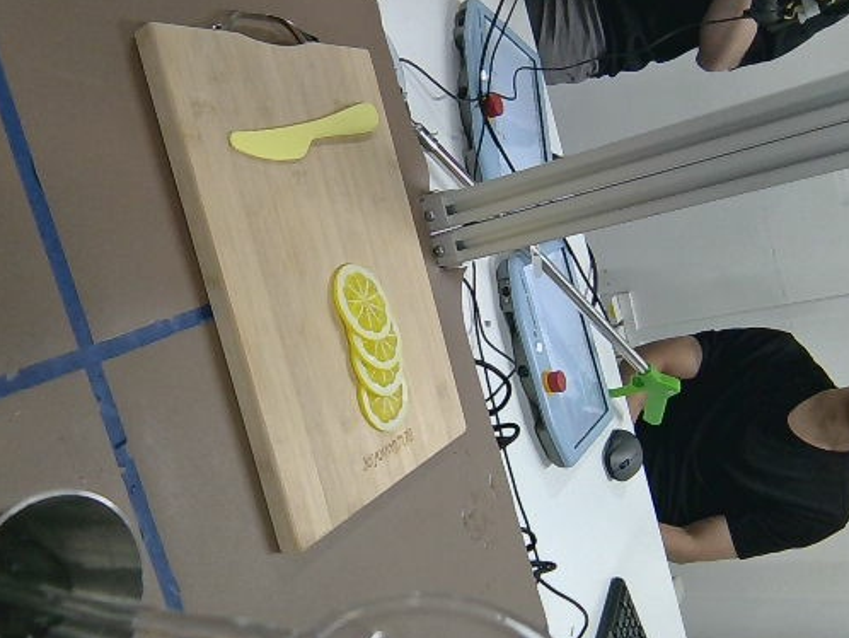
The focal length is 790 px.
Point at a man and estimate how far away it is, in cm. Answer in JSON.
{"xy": [750, 456], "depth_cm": 160.2}
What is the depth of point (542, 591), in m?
1.004
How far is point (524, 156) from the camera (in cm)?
109.8
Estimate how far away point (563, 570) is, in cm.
106.4
